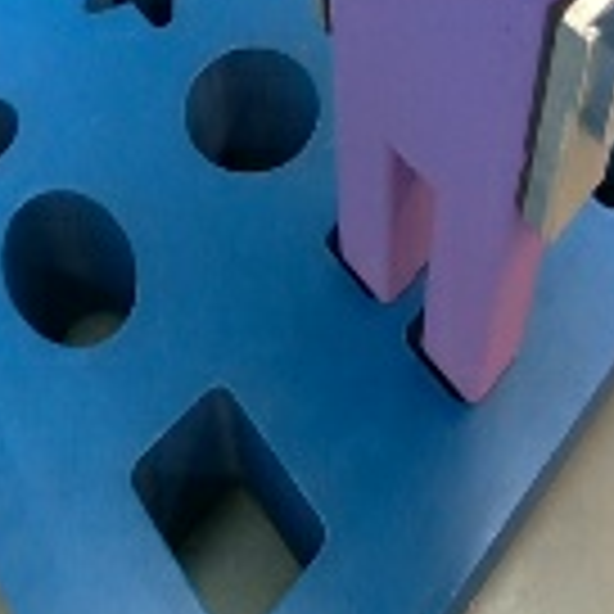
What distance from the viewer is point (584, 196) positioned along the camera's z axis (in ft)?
0.433

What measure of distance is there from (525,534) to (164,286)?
123 millimetres

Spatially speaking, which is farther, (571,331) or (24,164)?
(24,164)

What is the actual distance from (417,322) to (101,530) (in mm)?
89

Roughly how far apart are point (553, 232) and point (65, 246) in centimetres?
15.9

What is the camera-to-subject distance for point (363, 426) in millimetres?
183

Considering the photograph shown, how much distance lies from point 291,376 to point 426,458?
3.9 centimetres

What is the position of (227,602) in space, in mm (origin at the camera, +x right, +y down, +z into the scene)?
(-22, 64, 216)

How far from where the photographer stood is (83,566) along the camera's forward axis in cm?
17.2

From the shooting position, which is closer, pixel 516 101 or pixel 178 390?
pixel 516 101

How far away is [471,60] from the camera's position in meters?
0.124

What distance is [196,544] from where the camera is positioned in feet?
0.734

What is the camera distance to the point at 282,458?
0.181 m

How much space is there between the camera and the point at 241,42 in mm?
242

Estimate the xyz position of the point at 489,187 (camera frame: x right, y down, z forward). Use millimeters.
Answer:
(36, -18, 137)

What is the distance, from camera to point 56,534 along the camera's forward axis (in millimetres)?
175

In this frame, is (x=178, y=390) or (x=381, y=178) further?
(x=178, y=390)

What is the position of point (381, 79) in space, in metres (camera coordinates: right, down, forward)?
(0.016, -0.037, 0.149)

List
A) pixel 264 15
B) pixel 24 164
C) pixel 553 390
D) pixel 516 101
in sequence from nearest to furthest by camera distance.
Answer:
pixel 516 101
pixel 553 390
pixel 24 164
pixel 264 15

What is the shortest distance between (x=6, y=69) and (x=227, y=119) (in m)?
0.072

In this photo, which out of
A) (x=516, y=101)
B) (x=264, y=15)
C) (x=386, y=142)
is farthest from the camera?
(x=264, y=15)

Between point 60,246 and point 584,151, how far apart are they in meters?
0.168

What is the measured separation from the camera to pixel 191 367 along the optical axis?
192 millimetres
